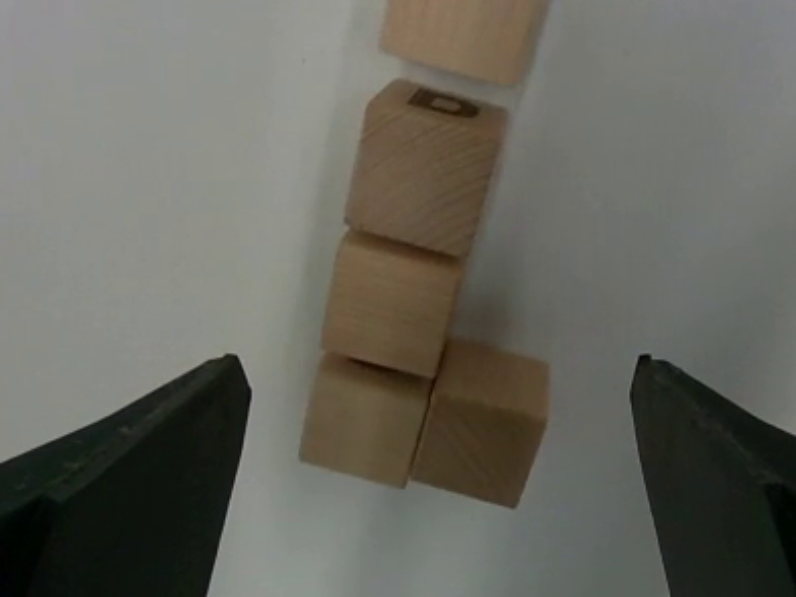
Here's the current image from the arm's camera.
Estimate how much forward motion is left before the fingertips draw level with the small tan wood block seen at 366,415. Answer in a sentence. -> Along where the gripper points, the separation between its tips and the small tan wood block seen at 366,415 is 2.1 cm.
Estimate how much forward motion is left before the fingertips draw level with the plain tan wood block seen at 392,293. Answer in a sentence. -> Along where the gripper points, the separation between its tips and the plain tan wood block seen at 392,293 is 3.6 cm.
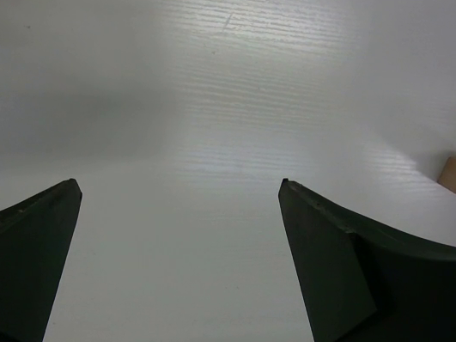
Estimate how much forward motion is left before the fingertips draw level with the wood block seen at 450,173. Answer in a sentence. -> Along where the gripper points, the separation between its tips and the wood block seen at 450,173 is 10.2 cm.
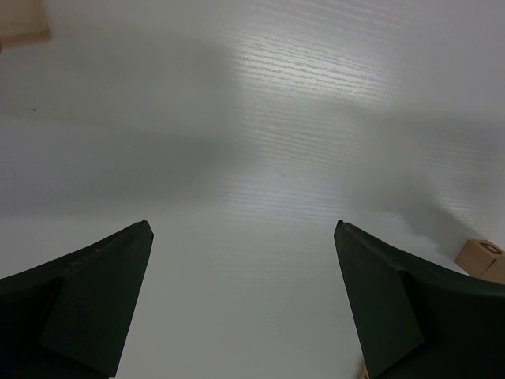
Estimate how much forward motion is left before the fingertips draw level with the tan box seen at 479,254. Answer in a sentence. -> Along where the gripper points, the separation between its tips and the tan box seen at 479,254 is 5.9 cm.
